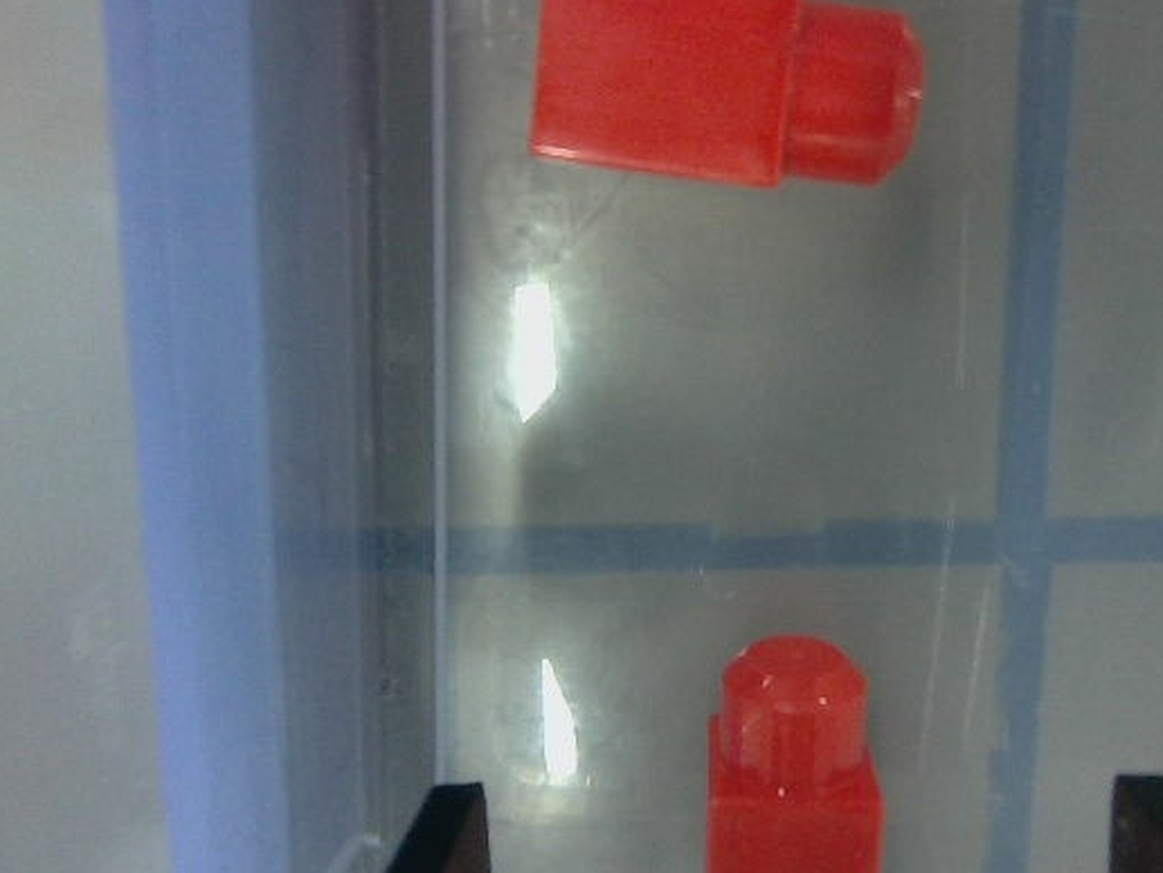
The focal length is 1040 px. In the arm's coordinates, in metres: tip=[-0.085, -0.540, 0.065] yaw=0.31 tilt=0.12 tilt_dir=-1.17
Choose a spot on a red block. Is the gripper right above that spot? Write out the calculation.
Red block: pixel (795, 808)
Where the gripper would land: (774, 675)
Error right in the picture ≈ 0.003 m
Error up in the picture ≈ -0.022 m
Picture right, in the arm's axes = (cos(yaw), sin(yaw)) = (cos(0.31), sin(0.31)) = (0.952, 0.305)
Picture up, in the arm's axes = (-sin(yaw), cos(yaw)) = (-0.305, 0.952)
Move = error right * picture right + error up * picture up = 0.003 * (0.952, 0.305) + (-0.022) * (-0.305, 0.952) = (0.010, -0.020) m
Goal = tip + move = (-0.085, -0.540) + (0.010, -0.020) = (-0.075, -0.560) m
Length of the move = sqrt(0.010^2 + (-0.020)^2) = 0.022 m
Lined up (within 0.02 m)? 0.022 >= 0.02, so no
